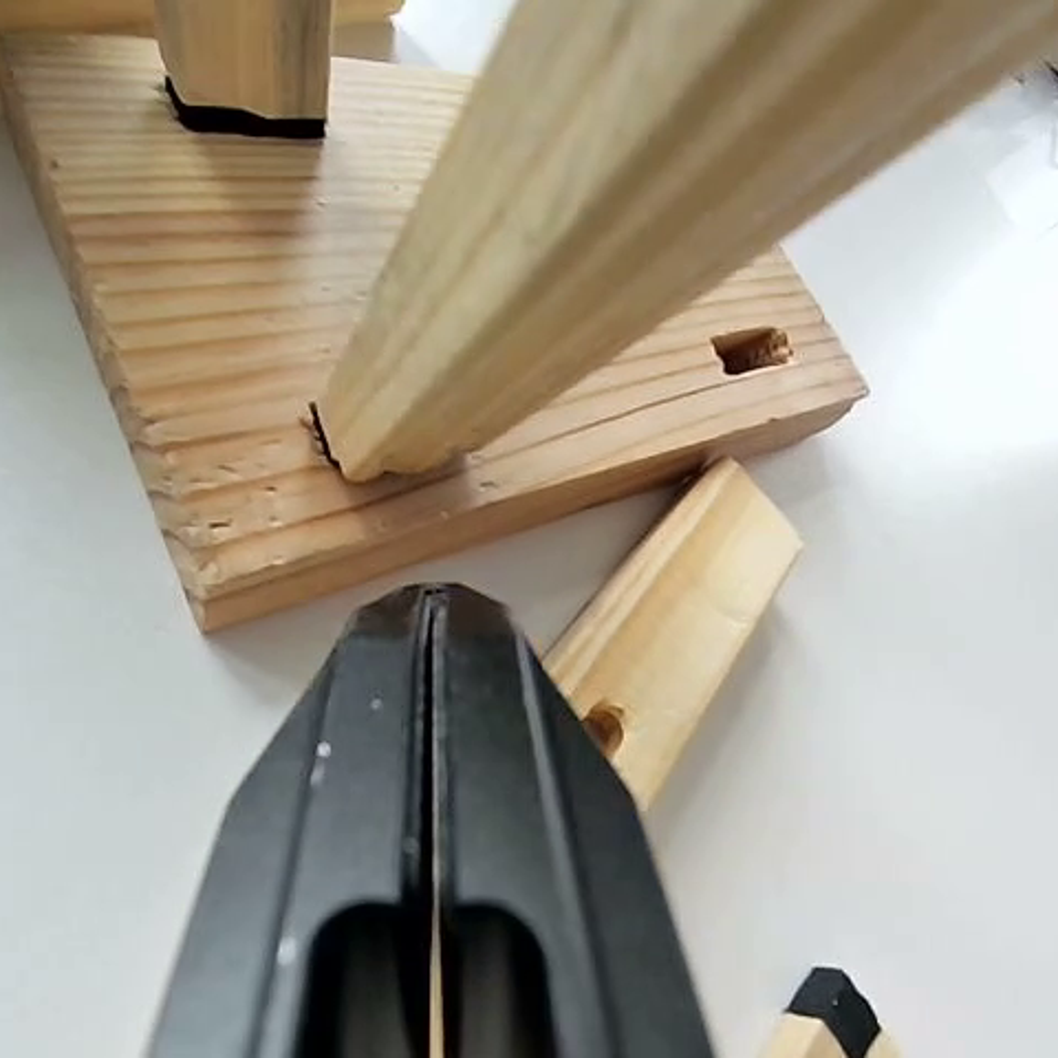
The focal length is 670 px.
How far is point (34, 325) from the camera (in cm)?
12.9
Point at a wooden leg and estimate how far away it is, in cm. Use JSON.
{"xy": [640, 662], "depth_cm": 13.9}
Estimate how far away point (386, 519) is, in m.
0.121
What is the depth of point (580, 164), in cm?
6.4
